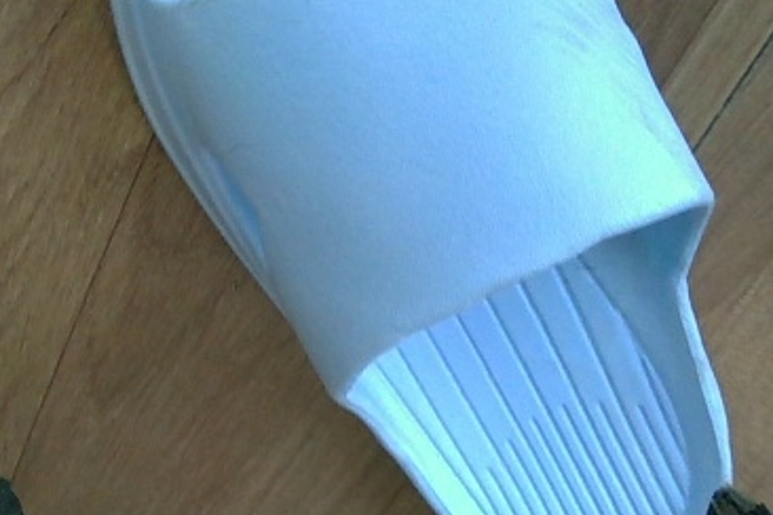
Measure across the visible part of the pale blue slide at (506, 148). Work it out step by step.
Actual span ≈ 9.1 cm
Endpoints: (242, 260), (655, 86)
Span in the image = sqrt((655 - 242)^2 + (260 - 86)^2) = 448 px
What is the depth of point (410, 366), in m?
0.22
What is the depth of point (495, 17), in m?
0.14
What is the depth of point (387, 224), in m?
0.15
